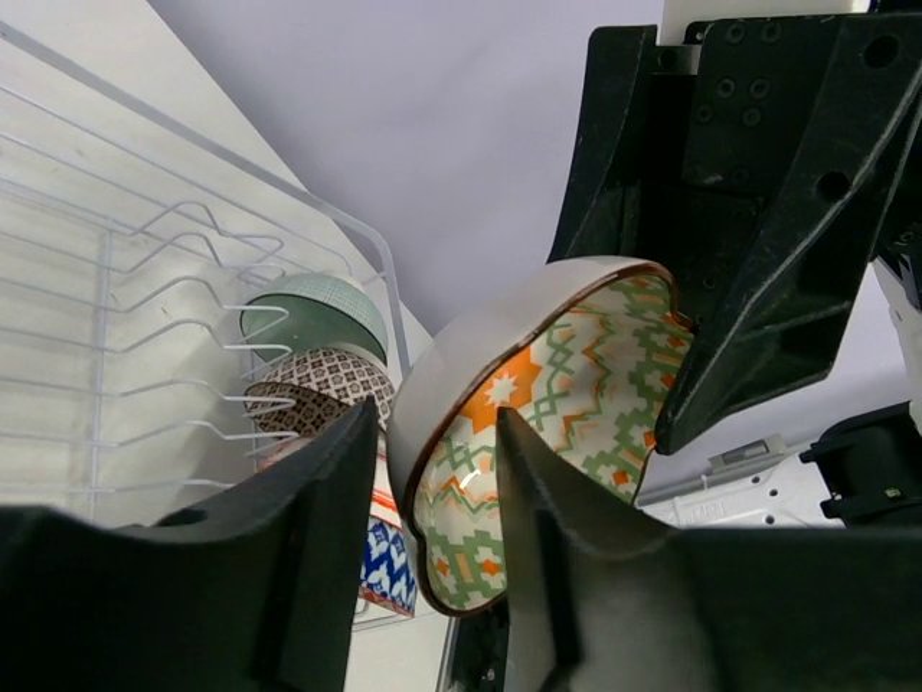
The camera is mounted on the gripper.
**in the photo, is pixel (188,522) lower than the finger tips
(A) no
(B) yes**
(B) yes

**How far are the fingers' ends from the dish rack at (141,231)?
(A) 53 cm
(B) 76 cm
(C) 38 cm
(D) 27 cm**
(C) 38 cm

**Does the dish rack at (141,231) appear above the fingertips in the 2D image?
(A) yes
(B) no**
(A) yes

